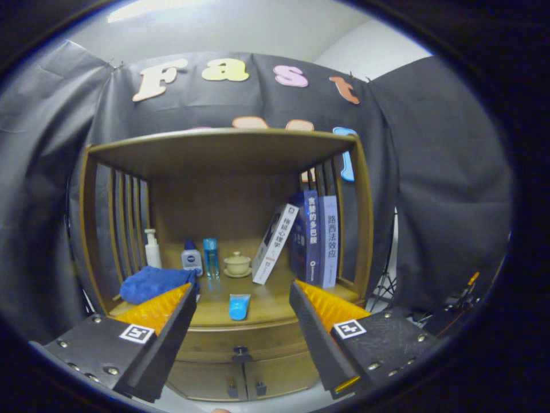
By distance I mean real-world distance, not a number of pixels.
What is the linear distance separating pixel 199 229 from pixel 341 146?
50.6 cm

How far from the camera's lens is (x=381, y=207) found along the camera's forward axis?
0.881 metres

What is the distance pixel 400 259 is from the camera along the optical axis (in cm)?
92.8

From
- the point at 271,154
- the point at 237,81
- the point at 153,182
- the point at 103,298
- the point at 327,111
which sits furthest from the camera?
the point at 327,111

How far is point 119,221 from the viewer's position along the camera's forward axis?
1.144 feet

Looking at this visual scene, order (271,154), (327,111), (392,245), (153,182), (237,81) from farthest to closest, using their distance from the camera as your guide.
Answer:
1. (392,245)
2. (327,111)
3. (237,81)
4. (153,182)
5. (271,154)

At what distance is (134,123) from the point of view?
569 mm

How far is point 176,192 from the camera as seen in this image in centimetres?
56.8

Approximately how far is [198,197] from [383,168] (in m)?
0.922

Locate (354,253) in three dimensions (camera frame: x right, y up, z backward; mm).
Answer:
(388, -246, -819)

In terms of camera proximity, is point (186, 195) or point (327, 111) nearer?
point (186, 195)

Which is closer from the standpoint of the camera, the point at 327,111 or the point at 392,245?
the point at 327,111

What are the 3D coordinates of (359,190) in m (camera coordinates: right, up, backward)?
(0.179, 0.039, -0.366)

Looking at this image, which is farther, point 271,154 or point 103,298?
point 271,154

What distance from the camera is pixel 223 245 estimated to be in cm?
59.4

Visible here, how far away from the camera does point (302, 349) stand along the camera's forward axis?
0.279 m

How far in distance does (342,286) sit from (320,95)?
97.8 cm

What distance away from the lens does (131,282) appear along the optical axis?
28.2 centimetres

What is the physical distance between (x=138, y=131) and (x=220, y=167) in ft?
1.562

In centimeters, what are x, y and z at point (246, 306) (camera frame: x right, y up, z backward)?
(-4.7, -21.5, -30.2)

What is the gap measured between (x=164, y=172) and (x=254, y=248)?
407mm

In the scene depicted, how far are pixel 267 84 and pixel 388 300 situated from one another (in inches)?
65.70

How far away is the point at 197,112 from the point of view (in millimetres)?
639
